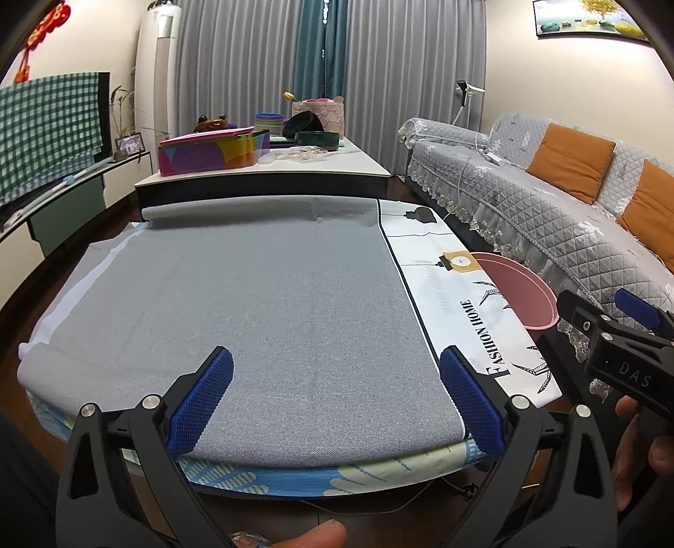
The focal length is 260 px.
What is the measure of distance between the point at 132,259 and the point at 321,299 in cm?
35.9

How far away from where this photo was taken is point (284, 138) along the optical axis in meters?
0.832

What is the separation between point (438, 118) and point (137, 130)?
2652 mm

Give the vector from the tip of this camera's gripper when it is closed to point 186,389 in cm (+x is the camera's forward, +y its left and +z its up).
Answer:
(-6.0, 5.1, -0.4)

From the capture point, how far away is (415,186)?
1.673 meters

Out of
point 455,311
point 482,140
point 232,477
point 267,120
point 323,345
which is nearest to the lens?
point 232,477

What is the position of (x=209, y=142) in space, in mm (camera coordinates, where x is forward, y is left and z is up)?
(458, 276, 286)

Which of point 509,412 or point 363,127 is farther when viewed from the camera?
point 363,127

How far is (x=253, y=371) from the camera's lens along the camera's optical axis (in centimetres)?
22.4

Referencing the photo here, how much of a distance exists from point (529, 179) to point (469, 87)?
4.635 feet

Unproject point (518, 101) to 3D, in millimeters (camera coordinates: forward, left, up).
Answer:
(1331, -1440, 1376)

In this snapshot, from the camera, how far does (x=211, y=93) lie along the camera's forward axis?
1.704 m

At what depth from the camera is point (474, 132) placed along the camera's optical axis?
5.404ft

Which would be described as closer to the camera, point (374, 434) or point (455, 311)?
point (374, 434)

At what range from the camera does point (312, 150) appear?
55.8 centimetres

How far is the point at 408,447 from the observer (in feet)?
0.550

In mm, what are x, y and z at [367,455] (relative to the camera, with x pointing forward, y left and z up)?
(164, -23, -139)

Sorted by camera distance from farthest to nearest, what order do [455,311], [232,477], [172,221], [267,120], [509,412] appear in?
[267,120]
[172,221]
[455,311]
[232,477]
[509,412]

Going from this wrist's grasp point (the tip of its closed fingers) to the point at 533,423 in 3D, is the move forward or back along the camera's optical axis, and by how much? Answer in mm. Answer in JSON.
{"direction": "back", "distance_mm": 80}

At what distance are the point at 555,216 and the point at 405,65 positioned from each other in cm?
207.1

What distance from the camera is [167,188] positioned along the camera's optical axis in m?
0.471

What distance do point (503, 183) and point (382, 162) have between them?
165.4cm

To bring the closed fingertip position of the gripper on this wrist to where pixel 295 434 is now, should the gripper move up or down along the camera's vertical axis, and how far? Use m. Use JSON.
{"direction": "down", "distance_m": 0.092}

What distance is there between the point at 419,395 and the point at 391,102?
7.920 feet

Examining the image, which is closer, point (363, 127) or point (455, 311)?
point (455, 311)

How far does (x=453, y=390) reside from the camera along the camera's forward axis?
3.59 inches

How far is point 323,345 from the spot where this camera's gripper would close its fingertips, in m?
0.135
